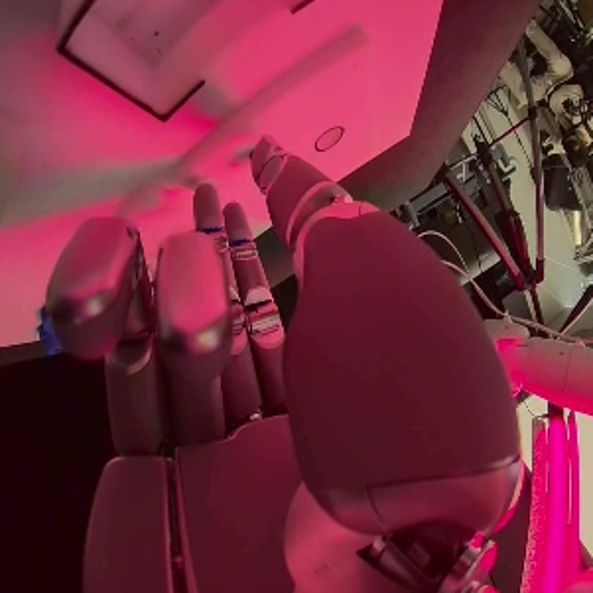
point (x=428, y=54) range from camera (inches): 5.0
camera depth of point (x=225, y=194) (inches): 6.2
larger camera distance point (x=528, y=97) or point (x=367, y=125): point (x=528, y=97)
distance from camera to point (x=452, y=231) (inches): 54.0
estimated depth of point (x=225, y=77) (inches): 3.3
point (x=479, y=91) depth value (inches): 8.5
